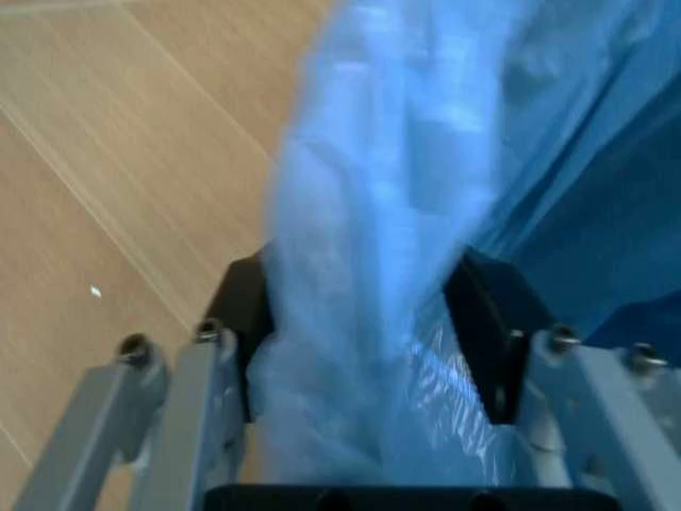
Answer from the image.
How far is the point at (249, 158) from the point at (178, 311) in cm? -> Close to 12.1 centimeters.
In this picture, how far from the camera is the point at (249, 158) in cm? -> I'd estimate 32.4 centimeters.
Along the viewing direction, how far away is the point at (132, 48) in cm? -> I'd say 34.5 centimeters.
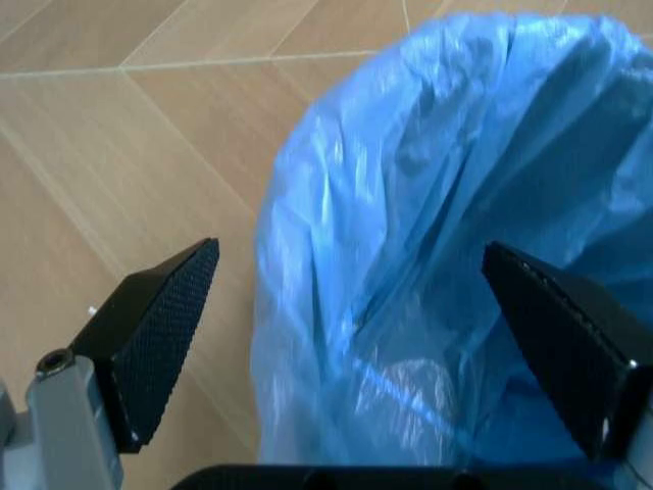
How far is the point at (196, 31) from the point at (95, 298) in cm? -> Close to 29.7 centimeters.
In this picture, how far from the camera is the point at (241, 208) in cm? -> I'd estimate 38.6 centimeters.
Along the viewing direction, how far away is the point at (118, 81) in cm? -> I'd say 42.9 centimeters.
